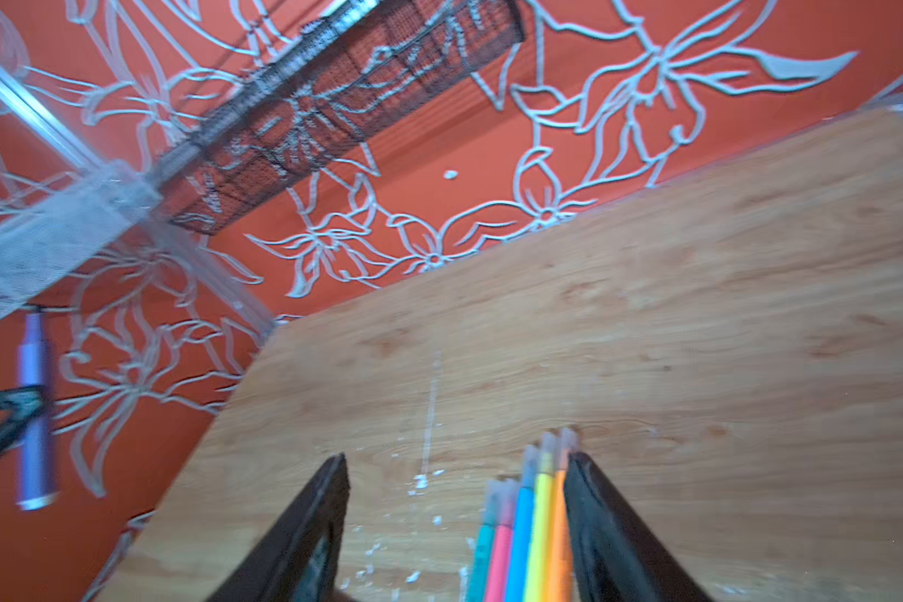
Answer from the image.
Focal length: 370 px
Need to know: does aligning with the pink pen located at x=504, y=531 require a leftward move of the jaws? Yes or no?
no
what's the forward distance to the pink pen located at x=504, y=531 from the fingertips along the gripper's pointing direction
11.4 cm
